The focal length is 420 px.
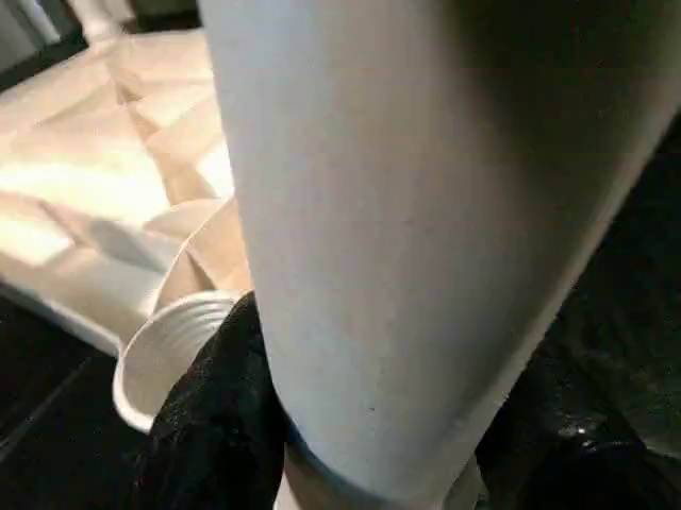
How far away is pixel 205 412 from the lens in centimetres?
7.1

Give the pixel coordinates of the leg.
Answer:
(405, 214)

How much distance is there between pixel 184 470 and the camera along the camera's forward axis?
0.208 feet

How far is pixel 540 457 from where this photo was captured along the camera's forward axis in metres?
0.07

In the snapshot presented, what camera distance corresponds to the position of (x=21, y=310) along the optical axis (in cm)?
29.5

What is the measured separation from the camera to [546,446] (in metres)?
0.07

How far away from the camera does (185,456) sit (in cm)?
6.5

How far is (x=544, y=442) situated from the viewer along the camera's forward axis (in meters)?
0.07
